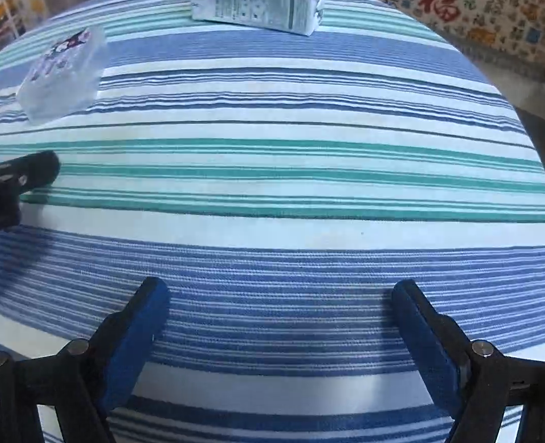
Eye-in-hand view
How far off is the point at (461, 74) from whoever took this picture? (in cm) 20.0
Estimate, in the real 3D scene, the distance from the point at (170, 244) to the point at (260, 62). (in cm) 14.0
What's the range from the camera to the point at (170, 244)? (in cm) 13.0
Does the gap between the lens and the point at (444, 101) exceed 14cm? Yep
